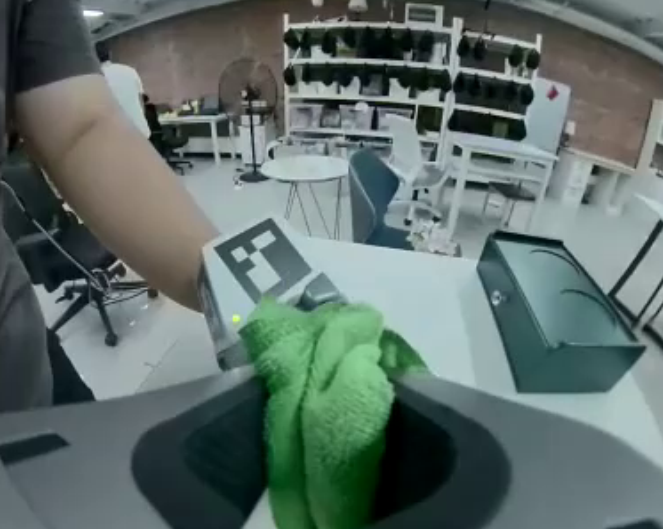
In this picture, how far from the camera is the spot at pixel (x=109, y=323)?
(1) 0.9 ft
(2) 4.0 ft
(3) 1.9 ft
2

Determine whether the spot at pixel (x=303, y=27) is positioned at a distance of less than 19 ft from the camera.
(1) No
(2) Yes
2

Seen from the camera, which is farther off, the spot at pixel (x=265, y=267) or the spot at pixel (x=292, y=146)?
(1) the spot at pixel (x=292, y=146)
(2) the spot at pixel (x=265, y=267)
1

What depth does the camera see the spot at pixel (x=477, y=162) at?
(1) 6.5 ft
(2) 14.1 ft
1

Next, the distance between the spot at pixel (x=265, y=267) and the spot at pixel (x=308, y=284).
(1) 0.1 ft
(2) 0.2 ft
1

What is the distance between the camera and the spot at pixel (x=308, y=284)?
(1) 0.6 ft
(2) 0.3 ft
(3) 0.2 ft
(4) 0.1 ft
1

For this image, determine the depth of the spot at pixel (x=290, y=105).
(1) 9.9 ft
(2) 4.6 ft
1

